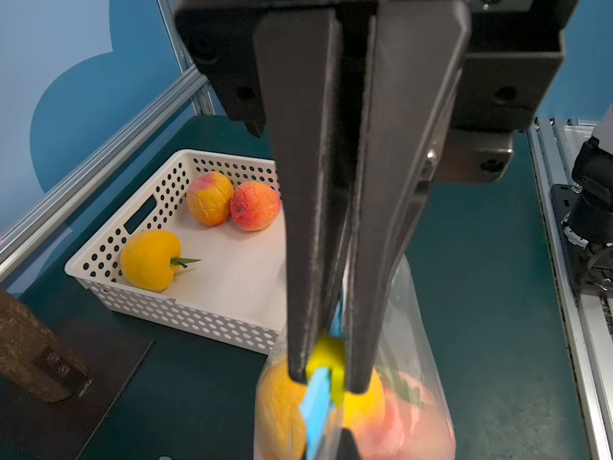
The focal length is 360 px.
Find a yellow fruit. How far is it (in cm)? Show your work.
Position in the image: (208, 195)
Opposite edges: (187, 194), (229, 201)
Size in pixels = sqrt((229 - 187)^2 + (201 - 194)^2) = 43 px
True size: about 6.3 cm
Distance from the camera = focal length * true size / size in pixels = 360 * 6.3 / 43 = 52.7 cm
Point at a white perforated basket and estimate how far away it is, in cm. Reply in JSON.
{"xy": [226, 299], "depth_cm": 46.4}
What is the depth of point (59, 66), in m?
0.516
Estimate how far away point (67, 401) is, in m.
0.387
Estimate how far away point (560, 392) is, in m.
0.371
